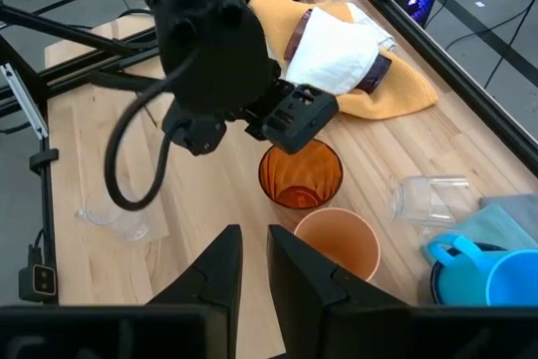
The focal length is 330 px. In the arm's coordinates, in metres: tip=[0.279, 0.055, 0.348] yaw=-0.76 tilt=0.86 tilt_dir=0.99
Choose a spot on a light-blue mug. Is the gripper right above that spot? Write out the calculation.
Light-blue mug: pixel (472, 279)
Where the gripper would land: (289, 323)
Gap right in the image ≈ 0.170 m
Gap up in the image ≈ 0.025 m
Image right, in the arm's axes = (cos(yaw), sin(yaw)) = (cos(-0.76), sin(-0.76)) = (0.725, -0.689)
Image up, in the arm's axes = (-sin(yaw), cos(yaw)) = (0.689, 0.725)
Move = gap right × image right + gap up × image up = 0.170 × (0.725, -0.689) + 0.025 × (0.689, 0.725) = (0.140, -0.099) m
Goal = tip + move = (0.279, 0.055) + (0.140, -0.099) = (0.419, -0.044) m
Distance to move = √(0.140² + (-0.099)²) = 0.171 m
Lined up (within 0.02 m)? 0.171 ≥ 0.02, so no
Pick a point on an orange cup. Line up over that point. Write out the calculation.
Orange cup: pixel (333, 228)
Where the gripper would land: (289, 323)
Gap right in the image ≈ 0.054 m
Gap up in the image ≈ 0.079 m
Image right, in the arm's axes = (cos(yaw), sin(yaw)) = (cos(-0.76), sin(-0.76)) = (0.725, -0.689)
Image up, in the arm's axes = (-sin(yaw), cos(yaw)) = (0.689, 0.725)
Move = gap right × image right + gap up × image up = 0.054 × (0.725, -0.689) + 0.079 × (0.689, 0.725) = (0.094, 0.020) m
Goal = tip + move = (0.279, 0.055) + (0.094, 0.020) = (0.373, 0.075) m
Distance to move = √(0.094² + 0.020²) = 0.096 m
Lined up to begin with (within 0.02 m)? 0.096 ≥ 0.02, so no
